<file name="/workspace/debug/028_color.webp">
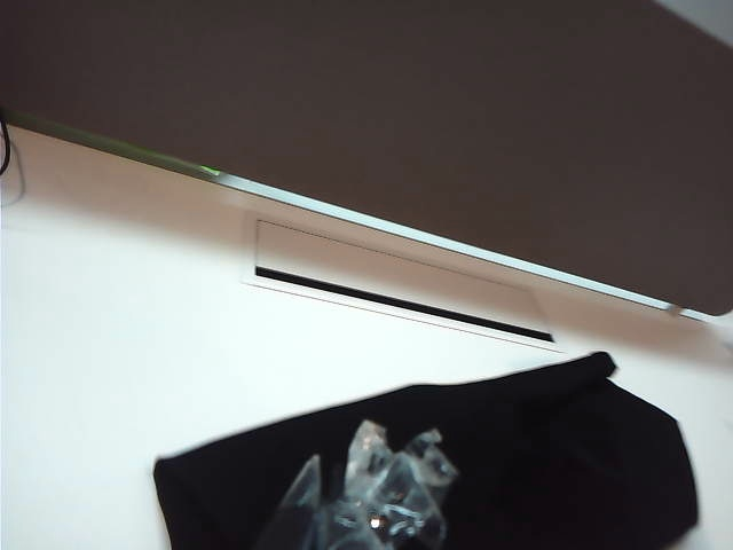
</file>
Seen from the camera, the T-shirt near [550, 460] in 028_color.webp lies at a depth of 41.7 cm.
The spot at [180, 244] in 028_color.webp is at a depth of 48.9 cm.
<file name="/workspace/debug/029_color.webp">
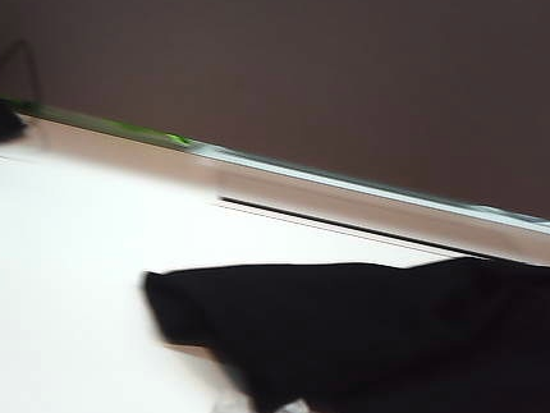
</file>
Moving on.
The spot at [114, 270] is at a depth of 45.6 cm.
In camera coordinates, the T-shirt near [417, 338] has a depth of 40.8 cm.
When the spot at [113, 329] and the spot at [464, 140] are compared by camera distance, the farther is the spot at [464, 140].
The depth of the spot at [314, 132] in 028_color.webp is 56.5 cm.
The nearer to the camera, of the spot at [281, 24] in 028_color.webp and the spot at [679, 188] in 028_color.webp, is the spot at [281, 24] in 028_color.webp.
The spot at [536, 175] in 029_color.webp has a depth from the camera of 80.2 cm.
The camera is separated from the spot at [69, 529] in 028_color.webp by 28.5 cm.
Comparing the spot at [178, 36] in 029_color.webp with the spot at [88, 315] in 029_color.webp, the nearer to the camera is the spot at [88, 315] in 029_color.webp.
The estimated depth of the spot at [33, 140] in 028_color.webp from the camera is 51.0 cm.
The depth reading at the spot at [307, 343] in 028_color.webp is 46.5 cm.
